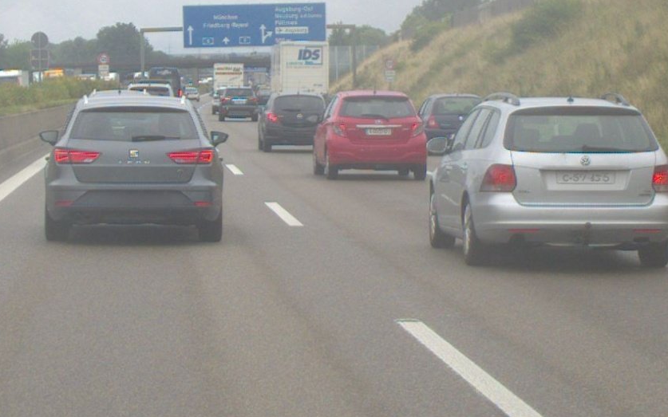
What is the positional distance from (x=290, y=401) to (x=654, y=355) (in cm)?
330

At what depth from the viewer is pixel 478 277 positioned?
22.0m

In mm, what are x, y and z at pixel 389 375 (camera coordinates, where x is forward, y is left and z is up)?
(14673, -294, -882)

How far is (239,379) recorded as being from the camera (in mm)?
14133

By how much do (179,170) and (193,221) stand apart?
0.48m

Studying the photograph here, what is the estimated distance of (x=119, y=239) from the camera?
86.6ft

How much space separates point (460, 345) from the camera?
53.5ft

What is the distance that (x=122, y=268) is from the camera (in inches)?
894

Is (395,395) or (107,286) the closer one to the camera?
(395,395)

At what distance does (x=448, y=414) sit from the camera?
12919 millimetres

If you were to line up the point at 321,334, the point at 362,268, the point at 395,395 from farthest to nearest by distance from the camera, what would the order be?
the point at 362,268 → the point at 321,334 → the point at 395,395

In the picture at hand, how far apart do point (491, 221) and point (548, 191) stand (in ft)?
7.33

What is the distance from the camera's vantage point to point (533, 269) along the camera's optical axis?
22.2 m

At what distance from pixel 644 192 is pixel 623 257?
1.75ft

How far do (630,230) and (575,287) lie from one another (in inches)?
25.7

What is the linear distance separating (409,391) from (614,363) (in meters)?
1.97

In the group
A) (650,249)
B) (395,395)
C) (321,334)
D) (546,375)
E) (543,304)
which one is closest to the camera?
(395,395)

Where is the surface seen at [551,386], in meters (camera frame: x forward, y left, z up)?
(14.17, -1.11, -0.90)

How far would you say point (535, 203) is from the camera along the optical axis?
21526mm

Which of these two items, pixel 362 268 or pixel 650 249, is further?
pixel 362 268

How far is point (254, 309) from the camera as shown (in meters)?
18.6

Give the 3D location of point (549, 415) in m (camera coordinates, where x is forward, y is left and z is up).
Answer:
(12.88, -1.00, -0.96)
